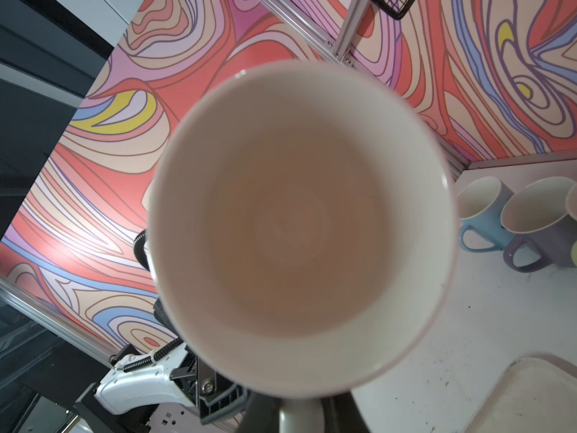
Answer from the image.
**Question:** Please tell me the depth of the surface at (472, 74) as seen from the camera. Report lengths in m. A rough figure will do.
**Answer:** 0.45 m

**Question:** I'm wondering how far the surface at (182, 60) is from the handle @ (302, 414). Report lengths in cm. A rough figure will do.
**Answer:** 79 cm

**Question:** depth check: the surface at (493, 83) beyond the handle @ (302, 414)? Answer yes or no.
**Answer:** Yes

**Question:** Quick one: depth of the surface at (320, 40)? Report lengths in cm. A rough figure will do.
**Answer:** 63 cm

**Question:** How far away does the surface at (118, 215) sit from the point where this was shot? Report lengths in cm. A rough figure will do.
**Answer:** 70 cm

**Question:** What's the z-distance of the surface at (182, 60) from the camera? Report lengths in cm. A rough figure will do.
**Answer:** 66 cm

